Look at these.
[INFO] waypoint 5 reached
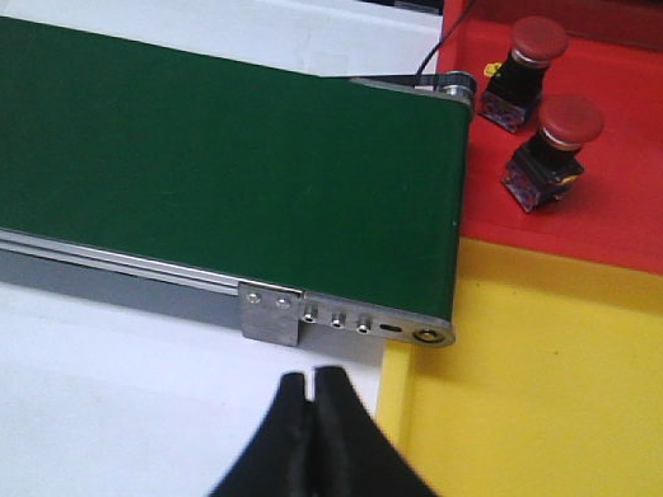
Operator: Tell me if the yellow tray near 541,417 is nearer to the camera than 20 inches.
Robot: yes
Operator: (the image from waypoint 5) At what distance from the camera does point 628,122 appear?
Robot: The estimated depth of point 628,122 from the camera is 19.3 inches.
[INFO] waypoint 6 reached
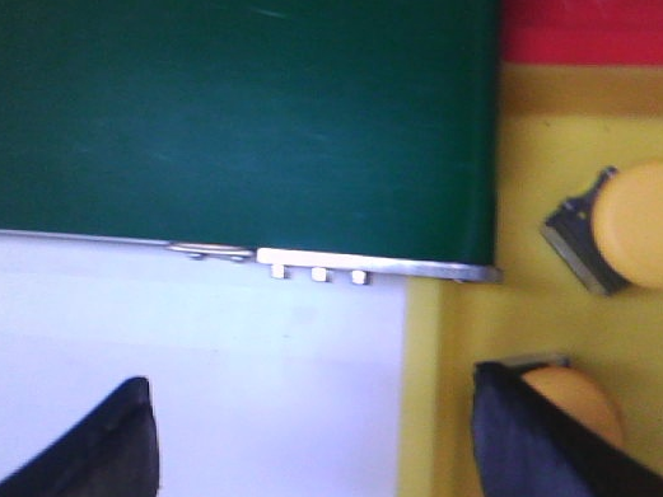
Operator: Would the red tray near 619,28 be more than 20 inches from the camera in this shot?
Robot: no
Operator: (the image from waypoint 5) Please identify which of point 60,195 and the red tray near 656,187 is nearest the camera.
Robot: Of point 60,195 and the red tray near 656,187, the one in front from the camera's view is point 60,195.
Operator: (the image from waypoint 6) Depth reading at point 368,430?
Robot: The distance from the camera to point 368,430 is 10.9 inches.
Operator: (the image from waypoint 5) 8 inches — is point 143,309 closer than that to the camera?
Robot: no
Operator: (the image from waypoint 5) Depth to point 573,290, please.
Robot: From the lens, point 573,290 is about 15.8 inches away.
